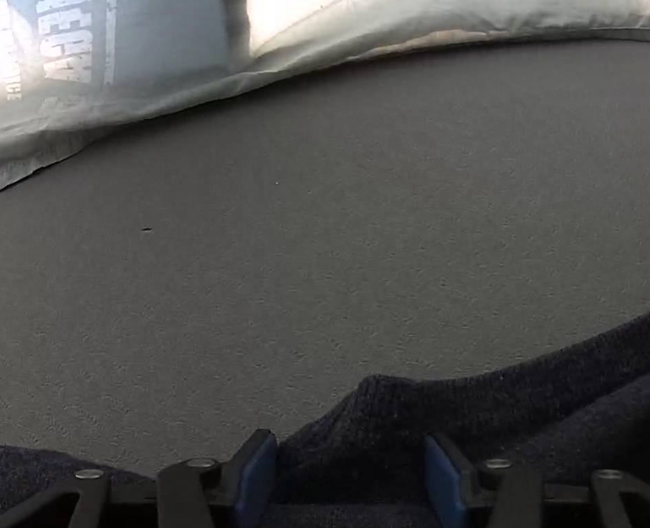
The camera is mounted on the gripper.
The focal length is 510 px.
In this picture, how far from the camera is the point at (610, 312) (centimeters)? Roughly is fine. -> 19 cm
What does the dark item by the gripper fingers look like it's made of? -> It looks like a soft knit fabric.
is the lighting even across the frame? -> No, there's a bright glare on the sheet at the top while the bottom is quite dark.
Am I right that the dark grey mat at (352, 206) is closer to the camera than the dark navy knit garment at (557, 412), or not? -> no
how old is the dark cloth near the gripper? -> Can't tell its age from a photo.
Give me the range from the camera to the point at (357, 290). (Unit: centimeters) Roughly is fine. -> 20 cm
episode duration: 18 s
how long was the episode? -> 18 seconds
